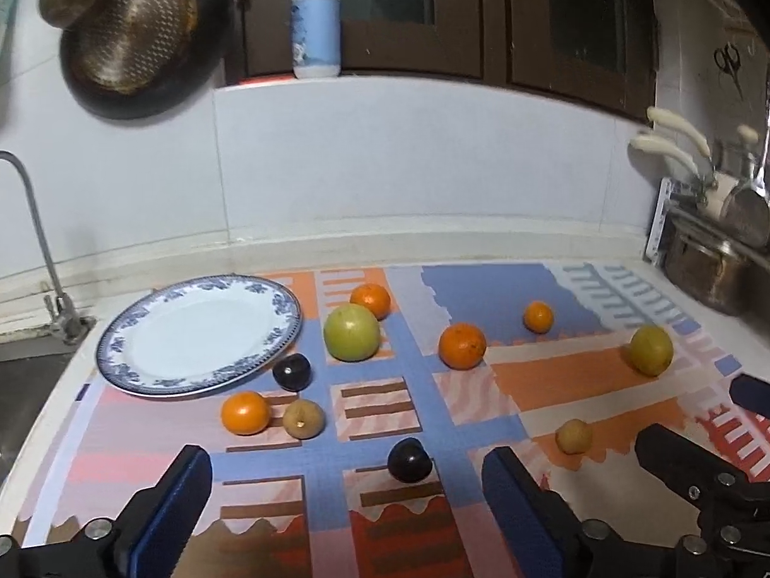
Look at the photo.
Q1. The gripper's maximum opening is 1 inch. Is the green fruit located at (352, 337) too wide to go between the fingers? True or false?
A1. true

Q2. which direction does the green fruit located at (352, 337) need to be dragged to reach the plate located at (194, 337), right or left?
A2. left

Q3. From the viewpoint of the camera, is the yellow-green fruit located at (651, 351) to the right or left of the plate located at (194, 337)?
A3. right

